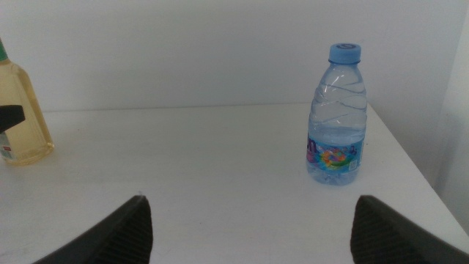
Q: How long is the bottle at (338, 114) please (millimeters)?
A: That's around 166 mm.
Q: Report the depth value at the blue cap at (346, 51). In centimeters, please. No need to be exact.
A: About 33 cm from the camera.
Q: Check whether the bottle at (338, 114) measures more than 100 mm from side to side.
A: no
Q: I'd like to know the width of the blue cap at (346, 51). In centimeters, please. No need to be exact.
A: I'd say 3 cm.
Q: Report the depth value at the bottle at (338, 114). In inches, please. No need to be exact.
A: Its depth is about 14 in.
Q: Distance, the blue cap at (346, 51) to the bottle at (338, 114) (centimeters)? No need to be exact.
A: 7 cm or so.
